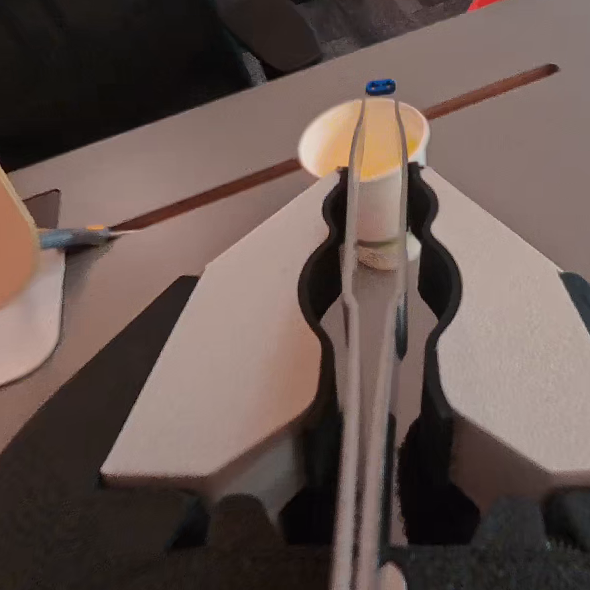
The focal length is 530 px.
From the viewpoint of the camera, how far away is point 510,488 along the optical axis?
67 mm

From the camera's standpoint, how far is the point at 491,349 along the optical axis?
0.256 ft

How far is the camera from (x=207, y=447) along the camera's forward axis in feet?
0.24

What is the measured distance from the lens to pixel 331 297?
0.10m

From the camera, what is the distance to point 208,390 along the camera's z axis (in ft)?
0.26

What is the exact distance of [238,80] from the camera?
3.139 feet

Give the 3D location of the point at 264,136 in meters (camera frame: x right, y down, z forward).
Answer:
(-0.027, -0.174, 0.569)

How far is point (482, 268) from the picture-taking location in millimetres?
93

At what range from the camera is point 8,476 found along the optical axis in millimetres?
74

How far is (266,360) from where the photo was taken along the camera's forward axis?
8.2 cm
